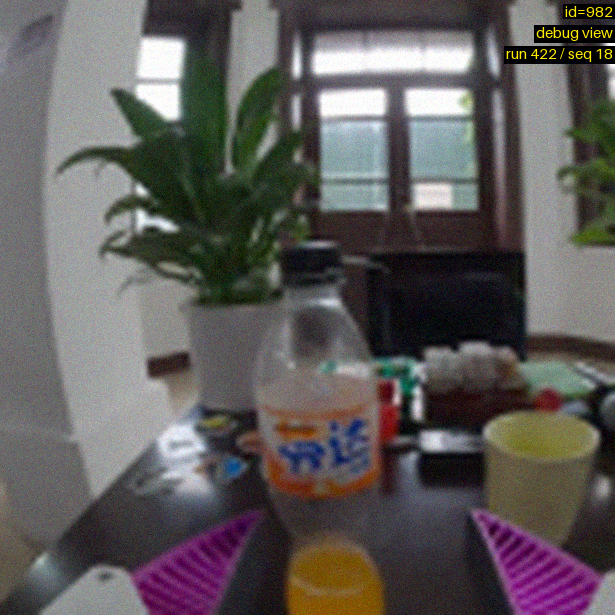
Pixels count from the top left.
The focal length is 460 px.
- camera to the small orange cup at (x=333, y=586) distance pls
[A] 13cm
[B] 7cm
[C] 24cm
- C
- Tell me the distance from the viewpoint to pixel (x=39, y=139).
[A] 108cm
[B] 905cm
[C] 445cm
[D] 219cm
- A
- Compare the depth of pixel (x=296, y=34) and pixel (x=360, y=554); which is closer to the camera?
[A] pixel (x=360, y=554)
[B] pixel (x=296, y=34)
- A
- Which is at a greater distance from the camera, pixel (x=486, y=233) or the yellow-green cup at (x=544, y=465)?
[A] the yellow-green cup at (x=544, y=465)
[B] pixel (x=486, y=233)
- B
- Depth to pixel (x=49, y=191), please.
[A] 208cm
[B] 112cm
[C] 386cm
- B
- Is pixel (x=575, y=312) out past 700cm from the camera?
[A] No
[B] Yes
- A
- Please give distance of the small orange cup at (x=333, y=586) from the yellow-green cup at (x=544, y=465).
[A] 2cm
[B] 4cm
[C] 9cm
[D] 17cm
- D
